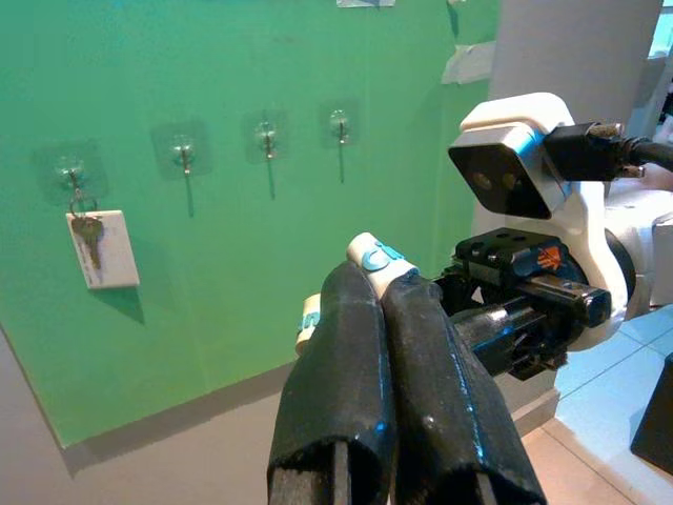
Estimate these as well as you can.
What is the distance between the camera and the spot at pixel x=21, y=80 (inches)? 13.7 inches
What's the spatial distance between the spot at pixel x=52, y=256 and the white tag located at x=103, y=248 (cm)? 4.6 centimetres
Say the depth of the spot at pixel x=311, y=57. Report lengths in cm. 46.4 centimetres
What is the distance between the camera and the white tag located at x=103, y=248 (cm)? 41.0 centimetres
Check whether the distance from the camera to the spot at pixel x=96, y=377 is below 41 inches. yes
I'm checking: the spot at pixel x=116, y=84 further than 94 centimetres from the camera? no
